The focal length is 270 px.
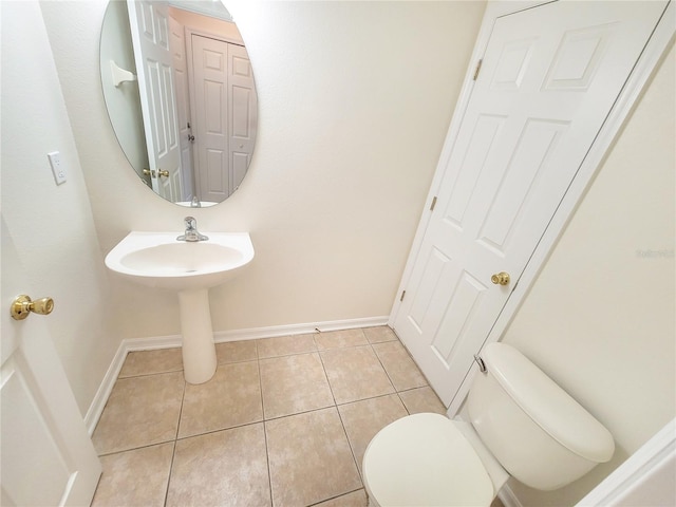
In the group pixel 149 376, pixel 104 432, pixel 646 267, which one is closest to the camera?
pixel 646 267

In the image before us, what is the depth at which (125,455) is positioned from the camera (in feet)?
3.79

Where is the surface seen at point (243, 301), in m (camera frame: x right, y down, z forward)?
(-0.59, 0.30, 1.69)

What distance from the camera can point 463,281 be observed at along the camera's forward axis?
140 centimetres

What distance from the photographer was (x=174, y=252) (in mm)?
1319

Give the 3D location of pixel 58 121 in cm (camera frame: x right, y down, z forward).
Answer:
(-103, -48, 99)

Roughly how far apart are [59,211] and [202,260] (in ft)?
1.77

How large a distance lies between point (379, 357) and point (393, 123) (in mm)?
1456

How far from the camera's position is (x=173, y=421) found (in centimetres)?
130

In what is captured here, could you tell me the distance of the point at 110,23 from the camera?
102cm

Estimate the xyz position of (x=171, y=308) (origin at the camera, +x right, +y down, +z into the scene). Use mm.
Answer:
(-962, 321, 1561)

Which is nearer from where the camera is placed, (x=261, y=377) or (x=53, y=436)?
(x=53, y=436)

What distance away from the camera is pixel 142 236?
131 cm

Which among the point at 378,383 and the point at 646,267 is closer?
the point at 646,267

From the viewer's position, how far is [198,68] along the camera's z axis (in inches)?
46.1

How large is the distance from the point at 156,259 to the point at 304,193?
789 millimetres

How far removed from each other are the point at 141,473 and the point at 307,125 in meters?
1.68

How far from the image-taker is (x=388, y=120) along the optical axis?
4.62 feet

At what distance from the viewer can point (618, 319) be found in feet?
2.76

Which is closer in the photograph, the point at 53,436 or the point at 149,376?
the point at 53,436

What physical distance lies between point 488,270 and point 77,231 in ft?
5.87

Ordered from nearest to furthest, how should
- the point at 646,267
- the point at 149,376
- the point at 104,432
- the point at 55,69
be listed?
the point at 646,267
the point at 55,69
the point at 104,432
the point at 149,376

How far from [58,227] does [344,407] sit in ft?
4.96
